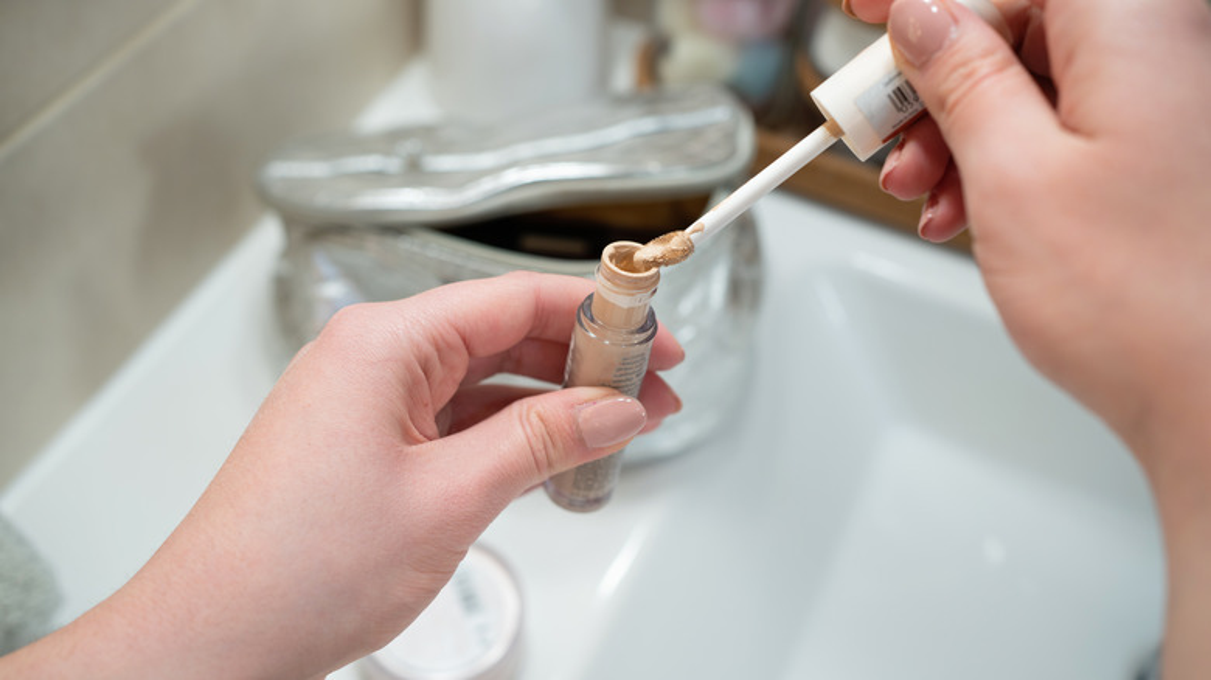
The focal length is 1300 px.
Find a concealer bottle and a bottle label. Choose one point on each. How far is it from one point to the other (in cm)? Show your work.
Concealer bottle: at (607, 362), depth ≈ 33.3 cm
Bottle label: at (890, 104), depth ≈ 32.5 cm
Offset across the image ≈ 9.6 cm
Depth offset = 33.3 − 32.5 = 0.8 cm
Straight-line distance = √(offset across the image² + depth offset²) = √(9.6² + 0.8²) = 9.6 cm
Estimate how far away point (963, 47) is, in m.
0.311
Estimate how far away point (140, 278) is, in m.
0.472
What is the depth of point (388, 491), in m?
0.305
